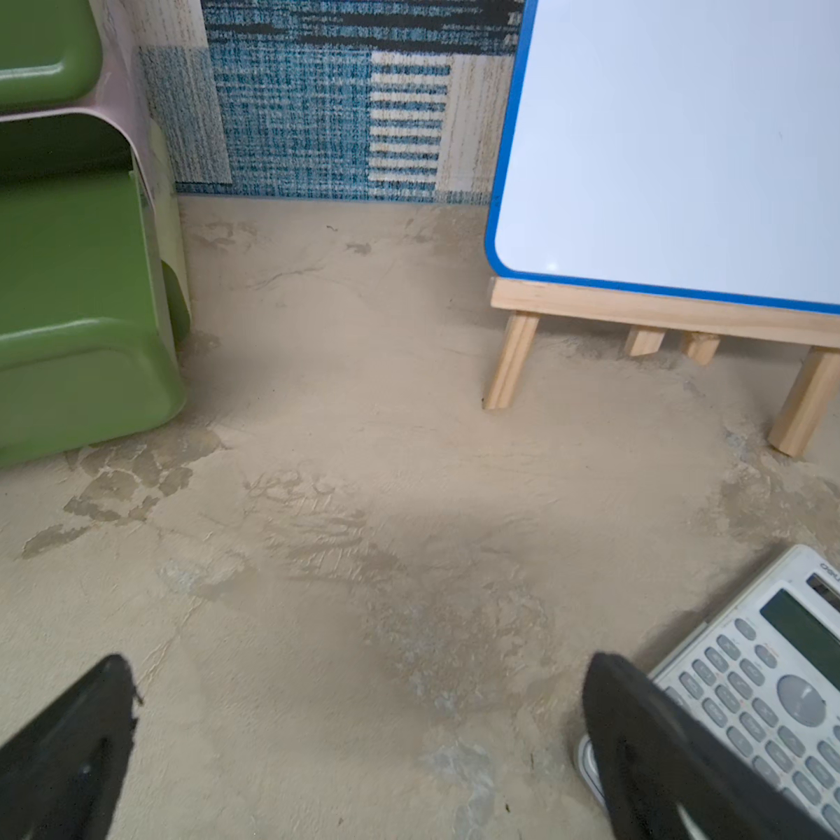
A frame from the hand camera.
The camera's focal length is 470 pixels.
Q1. In which lateral direction, left or right, does the calculator at pixel (831, 676) sit relative to the gripper?
A1. right

Q2. distance from camera to the calculator at pixel (831, 676)? Give it in cm. Digits only.
A2. 21.4

